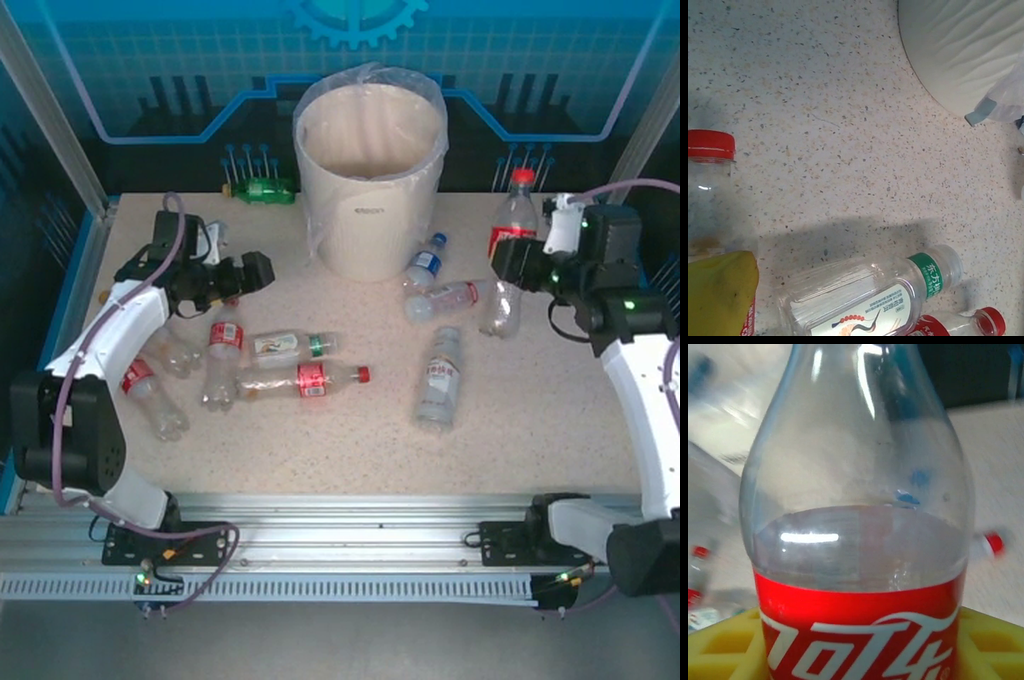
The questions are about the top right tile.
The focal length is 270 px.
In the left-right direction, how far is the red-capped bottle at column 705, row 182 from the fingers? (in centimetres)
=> Estimate: 11.8 cm left.
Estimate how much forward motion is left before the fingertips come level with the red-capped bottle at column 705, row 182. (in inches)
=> 3.1 in ahead.
